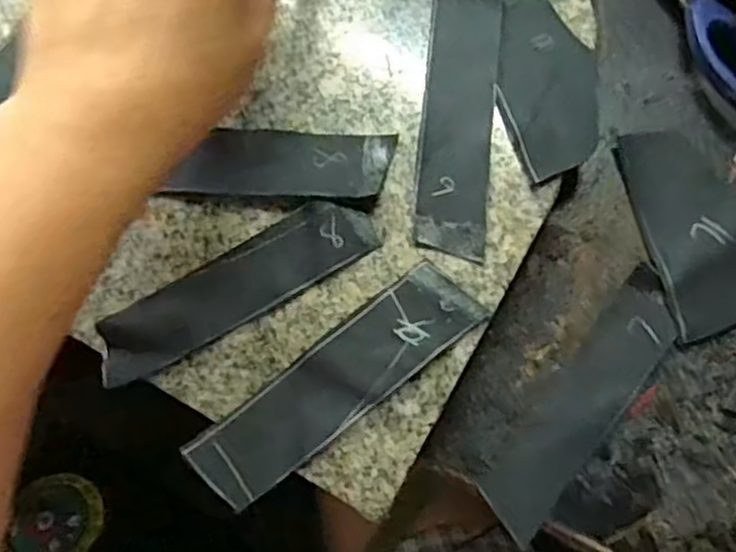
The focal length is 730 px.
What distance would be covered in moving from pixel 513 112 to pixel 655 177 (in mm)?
70

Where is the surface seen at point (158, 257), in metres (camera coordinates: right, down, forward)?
(-0.083, -0.007, 0.293)

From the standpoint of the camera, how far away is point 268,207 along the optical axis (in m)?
0.298

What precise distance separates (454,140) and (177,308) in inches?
5.15

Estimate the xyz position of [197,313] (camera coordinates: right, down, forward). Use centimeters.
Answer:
(-6.7, 1.5, 28.7)

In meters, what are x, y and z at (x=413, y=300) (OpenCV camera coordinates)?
(0.018, 0.010, 0.284)

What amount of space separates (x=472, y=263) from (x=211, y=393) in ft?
0.371

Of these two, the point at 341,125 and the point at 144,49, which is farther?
the point at 341,125

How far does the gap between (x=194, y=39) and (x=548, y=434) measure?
0.196m

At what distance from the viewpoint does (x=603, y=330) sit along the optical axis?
300 mm

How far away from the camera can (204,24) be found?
225 mm

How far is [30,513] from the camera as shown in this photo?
0.497 m

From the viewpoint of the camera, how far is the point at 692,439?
0.948ft

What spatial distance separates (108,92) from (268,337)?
0.111m

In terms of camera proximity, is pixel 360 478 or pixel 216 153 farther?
pixel 216 153

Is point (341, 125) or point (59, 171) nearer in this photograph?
point (59, 171)

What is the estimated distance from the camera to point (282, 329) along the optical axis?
28.6 cm

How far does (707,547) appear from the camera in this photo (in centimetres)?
28.0

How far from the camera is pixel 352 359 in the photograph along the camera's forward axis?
0.919 feet

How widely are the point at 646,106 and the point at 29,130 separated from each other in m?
0.252

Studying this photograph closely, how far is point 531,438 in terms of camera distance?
0.292 m

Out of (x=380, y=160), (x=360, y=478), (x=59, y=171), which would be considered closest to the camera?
(x=59, y=171)

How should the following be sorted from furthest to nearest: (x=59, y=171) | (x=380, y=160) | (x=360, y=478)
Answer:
(x=380, y=160) → (x=360, y=478) → (x=59, y=171)
